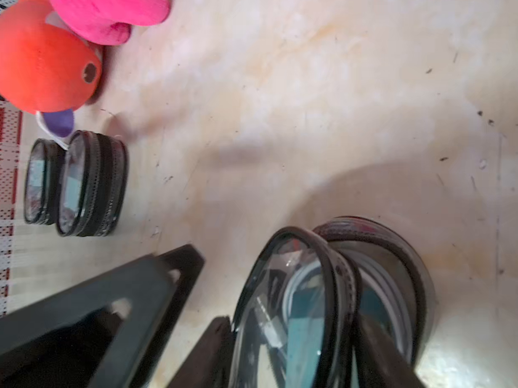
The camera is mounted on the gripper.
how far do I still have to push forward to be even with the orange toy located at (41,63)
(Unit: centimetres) roughly 23 centimetres
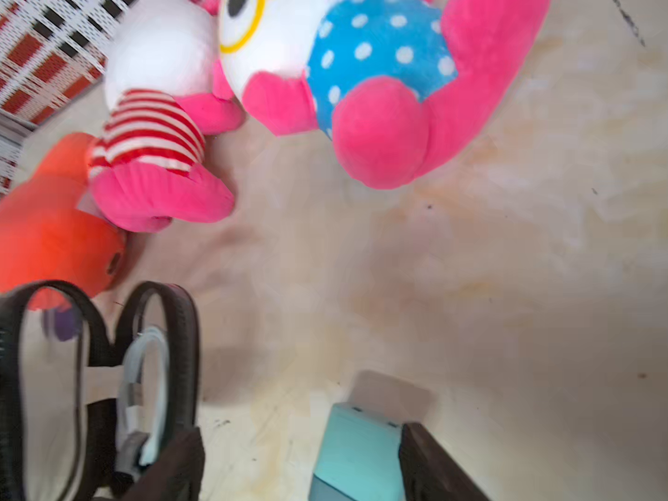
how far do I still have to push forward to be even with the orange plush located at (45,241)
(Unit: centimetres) roughly 16 centimetres
